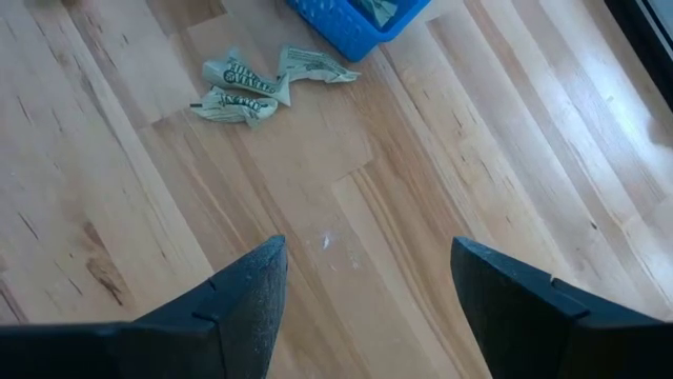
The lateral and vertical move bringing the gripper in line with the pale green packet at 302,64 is 1.5 inches left and 2.1 inches up.
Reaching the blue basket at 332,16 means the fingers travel 0.7 inches left, 3.3 inches up and 5.9 inches forward.
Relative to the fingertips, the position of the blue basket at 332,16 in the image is higher.
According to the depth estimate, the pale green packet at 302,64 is 9.1 inches from the camera.
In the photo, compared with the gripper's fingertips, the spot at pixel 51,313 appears lower.
